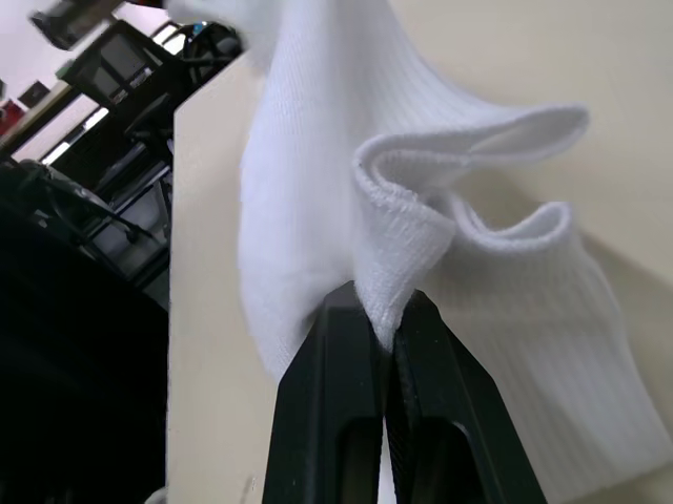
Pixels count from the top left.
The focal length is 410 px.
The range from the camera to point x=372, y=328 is 6.9 centimetres.
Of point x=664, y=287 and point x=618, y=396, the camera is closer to point x=618, y=396.
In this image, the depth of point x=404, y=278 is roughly 6.7 centimetres.
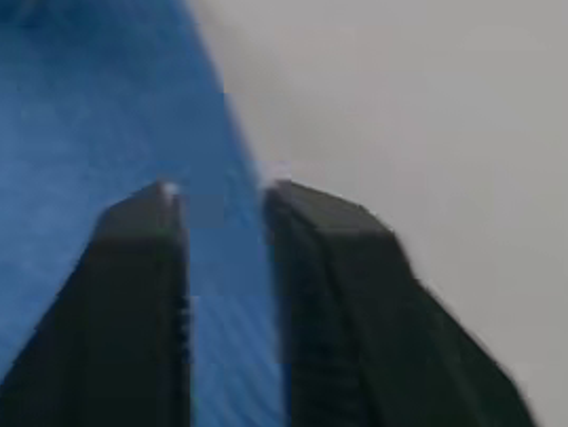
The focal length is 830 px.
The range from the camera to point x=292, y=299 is 8.4 centimetres.
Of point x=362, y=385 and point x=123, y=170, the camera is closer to point x=362, y=385.
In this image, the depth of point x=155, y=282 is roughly 7.3 centimetres.
